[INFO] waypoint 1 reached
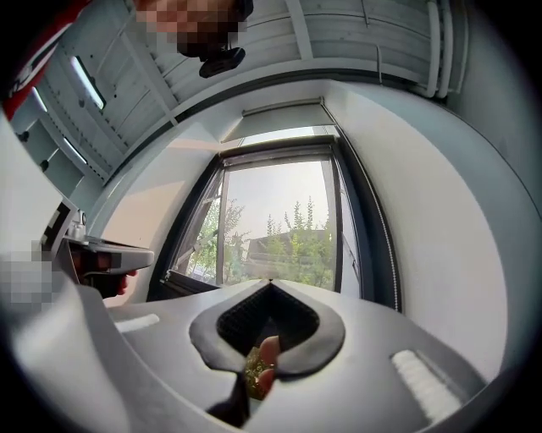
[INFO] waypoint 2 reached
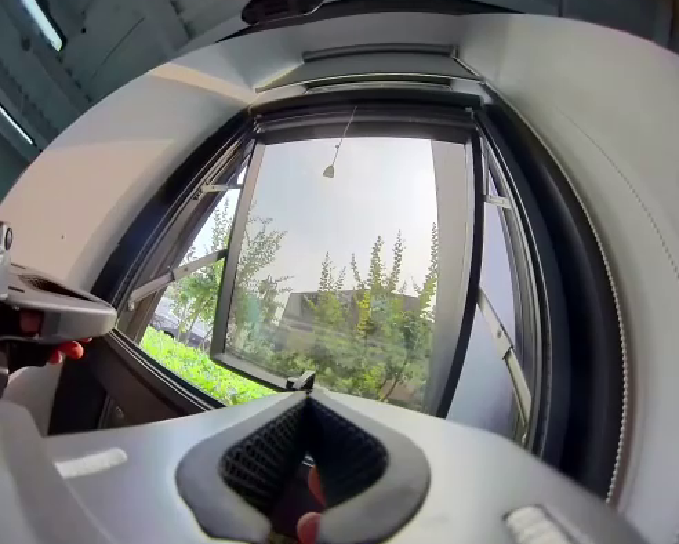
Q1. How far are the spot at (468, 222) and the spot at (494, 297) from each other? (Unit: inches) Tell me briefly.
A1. Estimated: 8 in.

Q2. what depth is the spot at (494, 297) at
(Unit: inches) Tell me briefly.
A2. Around 15 in.

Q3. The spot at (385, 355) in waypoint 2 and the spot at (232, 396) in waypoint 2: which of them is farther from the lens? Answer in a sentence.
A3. The spot at (232, 396) in waypoint 2 is deeper.

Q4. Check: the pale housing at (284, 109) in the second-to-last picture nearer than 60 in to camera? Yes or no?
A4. Yes

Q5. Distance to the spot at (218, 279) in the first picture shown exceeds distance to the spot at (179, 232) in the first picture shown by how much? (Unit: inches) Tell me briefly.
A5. 9 in.

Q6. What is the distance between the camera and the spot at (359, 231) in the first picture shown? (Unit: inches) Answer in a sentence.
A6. The spot at (359, 231) in the first picture shown sits about 13 in away.

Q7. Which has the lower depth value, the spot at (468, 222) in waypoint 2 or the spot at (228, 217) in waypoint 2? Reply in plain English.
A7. The spot at (468, 222) in waypoint 2, by the look of it.

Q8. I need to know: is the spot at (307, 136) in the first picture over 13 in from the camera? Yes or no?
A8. Yes

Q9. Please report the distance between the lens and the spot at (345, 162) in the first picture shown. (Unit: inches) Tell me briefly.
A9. Looks like 18 in.

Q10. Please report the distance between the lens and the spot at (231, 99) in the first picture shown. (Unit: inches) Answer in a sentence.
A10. I'd say 34 in.

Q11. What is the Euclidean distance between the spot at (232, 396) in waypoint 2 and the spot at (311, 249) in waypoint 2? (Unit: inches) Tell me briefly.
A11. Looks like 25 in.

